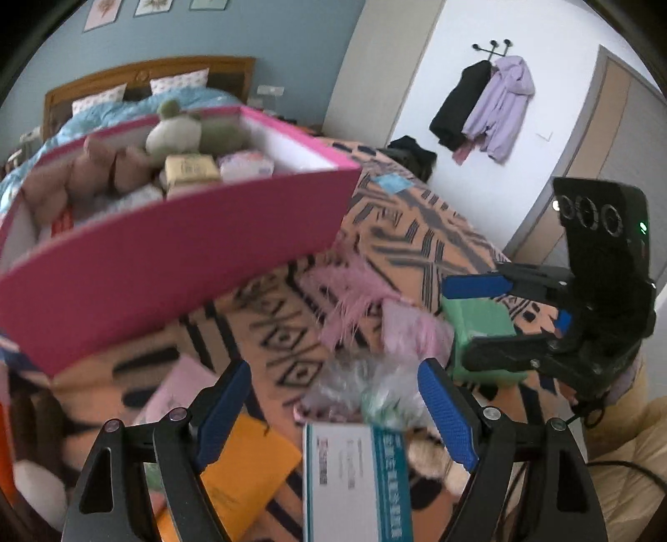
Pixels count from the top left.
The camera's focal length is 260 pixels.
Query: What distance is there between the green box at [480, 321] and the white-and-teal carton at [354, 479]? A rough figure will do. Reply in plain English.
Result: Straight-line distance, the green box at [480, 321] to the white-and-teal carton at [354, 479]: 20 cm.
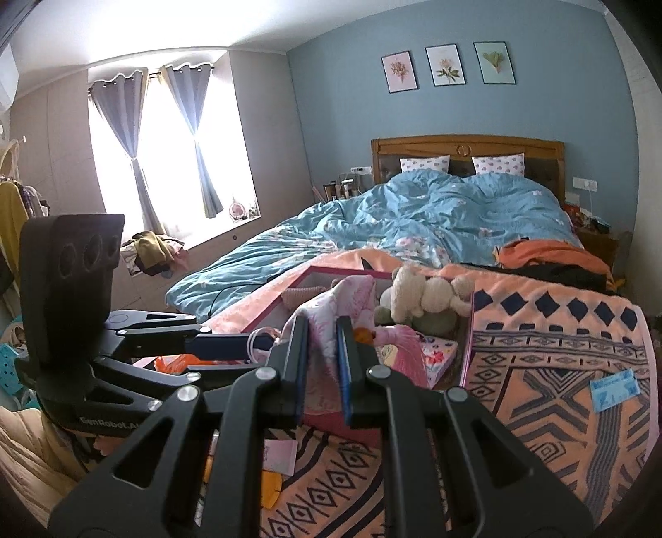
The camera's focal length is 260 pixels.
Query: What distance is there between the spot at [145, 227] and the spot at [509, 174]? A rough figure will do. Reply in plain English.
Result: Straight-line distance, the spot at [145, 227] to the spot at [509, 174]: 299 cm.
